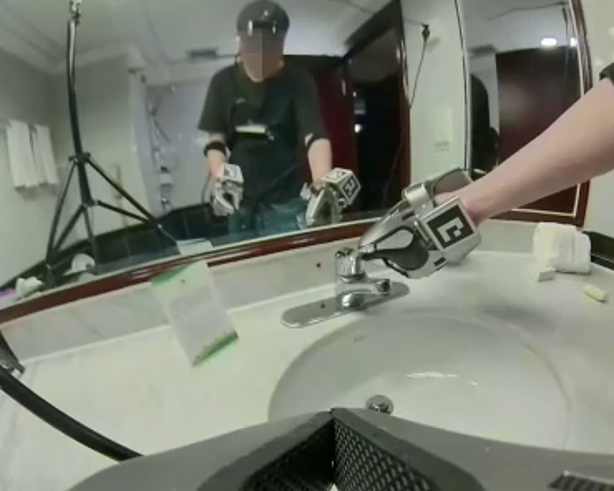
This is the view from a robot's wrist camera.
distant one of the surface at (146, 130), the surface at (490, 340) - the surface at (146, 130)
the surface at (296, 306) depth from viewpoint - 486 mm
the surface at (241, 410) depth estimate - 258 mm
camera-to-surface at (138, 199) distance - 1577 mm
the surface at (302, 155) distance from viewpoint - 1175 mm
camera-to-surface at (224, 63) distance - 1850 mm
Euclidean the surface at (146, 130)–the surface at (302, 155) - 1437 mm
